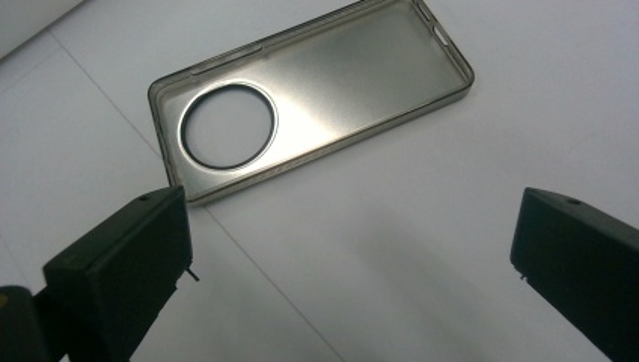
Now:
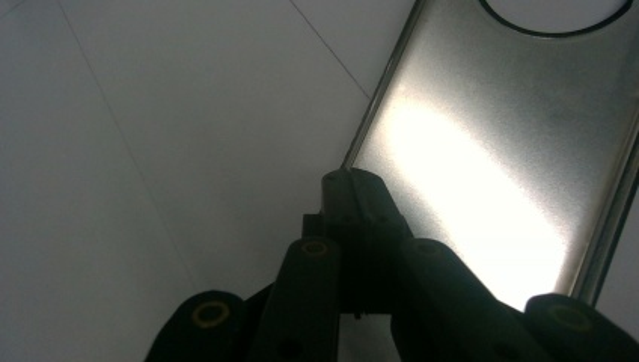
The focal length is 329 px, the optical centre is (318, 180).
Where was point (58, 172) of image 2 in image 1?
out of view
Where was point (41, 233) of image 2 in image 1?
out of view
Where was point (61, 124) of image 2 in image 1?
out of view
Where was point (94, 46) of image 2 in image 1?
out of view
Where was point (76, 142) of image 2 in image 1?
out of view
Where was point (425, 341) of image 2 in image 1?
on the gripper
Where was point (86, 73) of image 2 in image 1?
out of view
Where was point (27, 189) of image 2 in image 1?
out of view
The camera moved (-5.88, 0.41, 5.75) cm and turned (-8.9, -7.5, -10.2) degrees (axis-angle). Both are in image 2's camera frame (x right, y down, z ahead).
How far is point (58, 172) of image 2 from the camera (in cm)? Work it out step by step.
In image 1: out of view, so can't triangulate
Estimated depth ≈ 14.3 cm
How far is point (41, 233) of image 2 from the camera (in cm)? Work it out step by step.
In image 1: out of view, so can't triangulate
Estimated depth ≈ 13.8 cm
